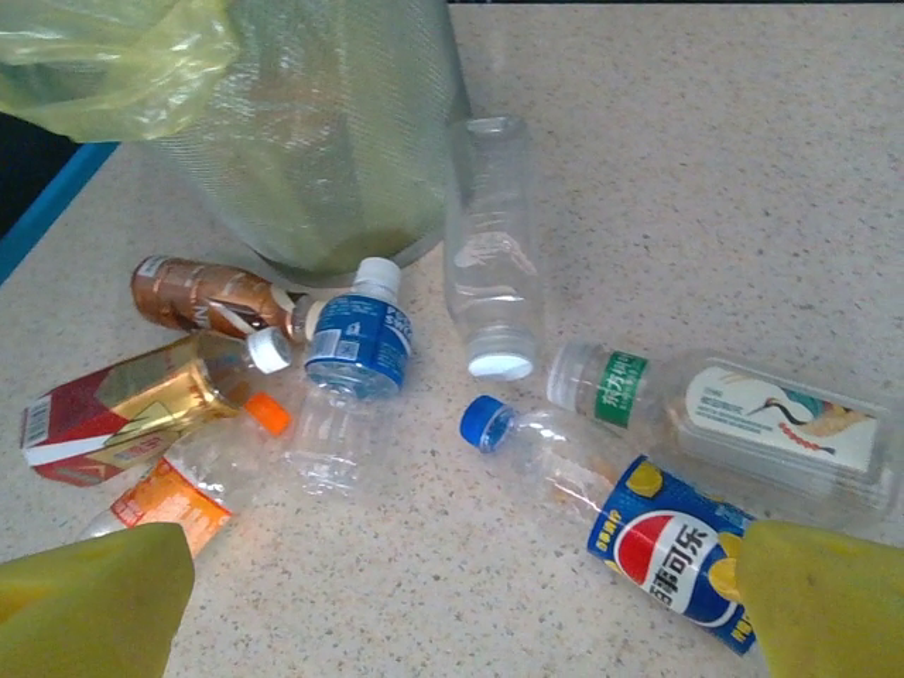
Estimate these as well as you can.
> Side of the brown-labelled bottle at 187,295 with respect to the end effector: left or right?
left
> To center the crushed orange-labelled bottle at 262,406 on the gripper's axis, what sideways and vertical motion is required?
left: 13.1 centimetres / down: 12.8 centimetres
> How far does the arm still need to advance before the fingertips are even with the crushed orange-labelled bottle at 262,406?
24.4 centimetres
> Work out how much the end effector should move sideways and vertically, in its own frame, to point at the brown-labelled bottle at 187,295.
left: 19.7 centimetres / down: 7.3 centimetres
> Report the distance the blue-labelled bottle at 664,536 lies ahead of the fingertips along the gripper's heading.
11.2 centimetres
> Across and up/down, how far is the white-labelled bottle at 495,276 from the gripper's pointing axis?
right: 2.0 centimetres / down: 2.8 centimetres
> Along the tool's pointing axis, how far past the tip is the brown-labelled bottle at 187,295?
30.5 centimetres
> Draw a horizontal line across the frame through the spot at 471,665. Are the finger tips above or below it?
above
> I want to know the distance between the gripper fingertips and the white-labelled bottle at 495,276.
22.3 centimetres
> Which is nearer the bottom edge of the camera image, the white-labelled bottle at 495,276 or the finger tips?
the finger tips
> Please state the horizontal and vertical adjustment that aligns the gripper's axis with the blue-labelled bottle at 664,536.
right: 9.1 centimetres / down: 11.1 centimetres
